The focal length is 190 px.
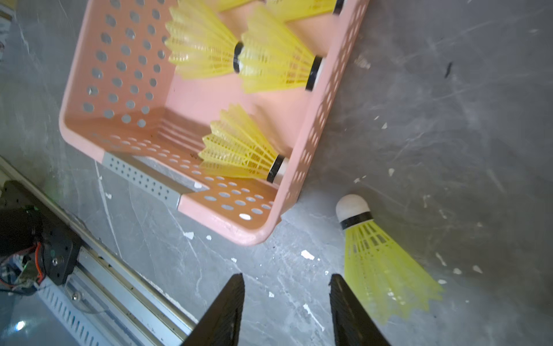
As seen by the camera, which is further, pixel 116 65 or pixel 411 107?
pixel 116 65

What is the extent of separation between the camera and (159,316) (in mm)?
231

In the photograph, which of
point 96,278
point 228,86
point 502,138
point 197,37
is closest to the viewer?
point 502,138

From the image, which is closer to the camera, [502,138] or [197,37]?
[502,138]

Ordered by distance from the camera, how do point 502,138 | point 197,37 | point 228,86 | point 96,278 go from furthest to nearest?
1. point 96,278
2. point 228,86
3. point 197,37
4. point 502,138

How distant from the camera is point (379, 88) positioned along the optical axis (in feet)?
0.56

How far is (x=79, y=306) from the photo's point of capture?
268 millimetres

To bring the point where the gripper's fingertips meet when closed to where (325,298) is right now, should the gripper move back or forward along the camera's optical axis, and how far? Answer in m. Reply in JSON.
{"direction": "forward", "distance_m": 0.084}

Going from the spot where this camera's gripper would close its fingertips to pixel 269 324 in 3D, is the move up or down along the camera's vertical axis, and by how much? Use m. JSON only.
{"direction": "down", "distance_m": 0.088}

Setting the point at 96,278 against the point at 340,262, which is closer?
the point at 340,262

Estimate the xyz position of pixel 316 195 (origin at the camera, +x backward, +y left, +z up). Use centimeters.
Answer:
(-18.3, -3.2, -1.9)

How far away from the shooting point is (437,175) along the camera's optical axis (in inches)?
6.16

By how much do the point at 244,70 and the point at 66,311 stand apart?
396mm

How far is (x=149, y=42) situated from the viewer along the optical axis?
0.20m

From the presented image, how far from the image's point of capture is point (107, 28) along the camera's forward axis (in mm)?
174

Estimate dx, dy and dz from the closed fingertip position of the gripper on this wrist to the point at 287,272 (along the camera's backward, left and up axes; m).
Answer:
(-0.094, -0.004, -0.038)

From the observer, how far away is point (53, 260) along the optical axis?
0.875ft

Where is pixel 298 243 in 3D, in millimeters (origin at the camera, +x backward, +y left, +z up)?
(-187, -15, -62)

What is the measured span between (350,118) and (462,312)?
0.550 feet

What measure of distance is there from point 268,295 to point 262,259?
0.03m

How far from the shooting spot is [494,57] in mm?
148

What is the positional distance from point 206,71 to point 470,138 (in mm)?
238

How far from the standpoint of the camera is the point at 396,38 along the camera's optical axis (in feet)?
0.55

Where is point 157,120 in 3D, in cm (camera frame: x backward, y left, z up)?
(-23.7, 15.4, 6.1)

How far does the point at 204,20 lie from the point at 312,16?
101mm

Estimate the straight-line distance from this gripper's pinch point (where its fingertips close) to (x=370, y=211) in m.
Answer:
0.10

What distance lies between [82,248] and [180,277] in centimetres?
17.1
